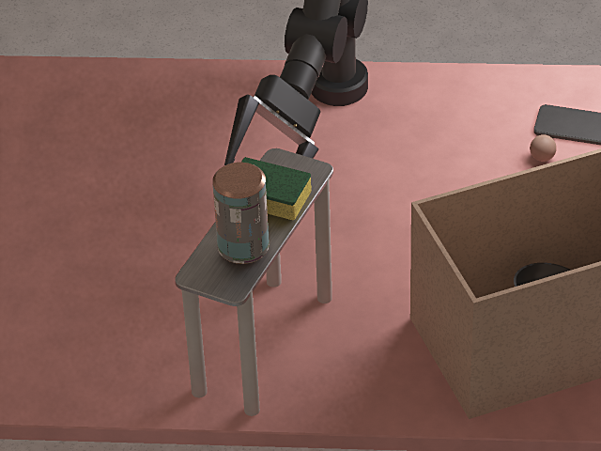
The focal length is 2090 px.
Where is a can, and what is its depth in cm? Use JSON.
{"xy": [240, 212], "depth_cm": 258.9}
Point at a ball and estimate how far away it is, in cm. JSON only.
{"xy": [543, 147], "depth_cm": 309.7}
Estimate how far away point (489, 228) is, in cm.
282.7
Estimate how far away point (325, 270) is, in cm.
287.8
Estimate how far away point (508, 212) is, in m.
2.820
